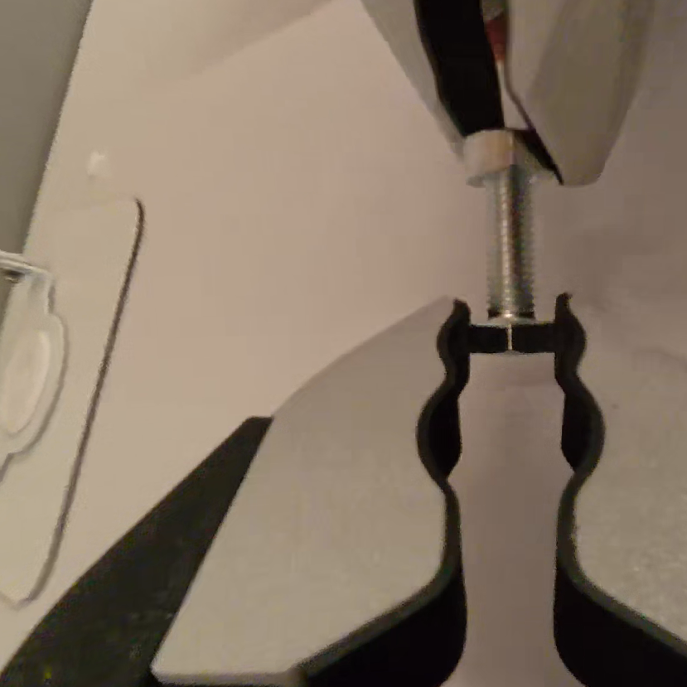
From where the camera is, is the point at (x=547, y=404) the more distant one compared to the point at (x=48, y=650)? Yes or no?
yes
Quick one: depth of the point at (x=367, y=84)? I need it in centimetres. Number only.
26.7
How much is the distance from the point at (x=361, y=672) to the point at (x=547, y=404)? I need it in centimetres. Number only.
11.1
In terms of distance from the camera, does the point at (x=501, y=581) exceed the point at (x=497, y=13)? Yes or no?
yes
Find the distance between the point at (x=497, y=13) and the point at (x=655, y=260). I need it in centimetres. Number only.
6.5
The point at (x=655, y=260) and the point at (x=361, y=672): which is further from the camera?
point at (x=655, y=260)
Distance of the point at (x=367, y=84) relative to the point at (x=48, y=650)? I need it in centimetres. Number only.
23.6
